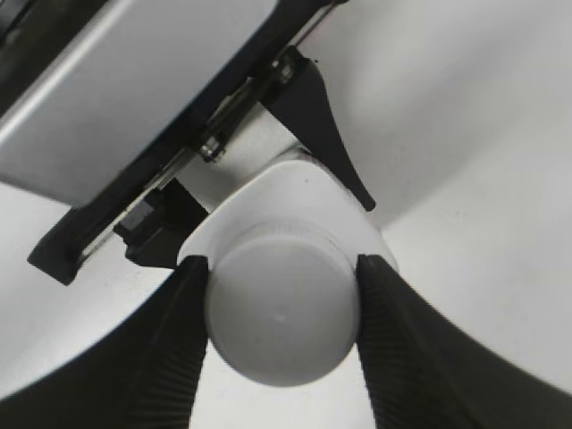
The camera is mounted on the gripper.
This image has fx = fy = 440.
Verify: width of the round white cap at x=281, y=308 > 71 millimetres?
no

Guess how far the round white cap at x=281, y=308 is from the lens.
10.2 centimetres

